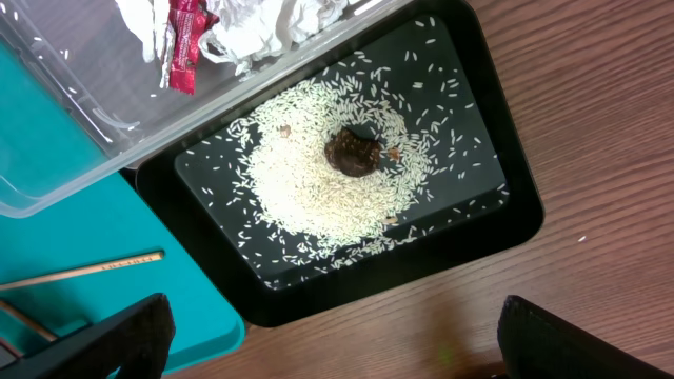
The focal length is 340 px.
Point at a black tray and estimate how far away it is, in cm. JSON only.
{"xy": [509, 222], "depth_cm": 27.6}
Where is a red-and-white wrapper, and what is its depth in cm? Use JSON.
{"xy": [187, 19], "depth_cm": 21.5}
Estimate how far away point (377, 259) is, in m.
0.32
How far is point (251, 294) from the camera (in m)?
0.34
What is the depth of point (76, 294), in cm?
38.7
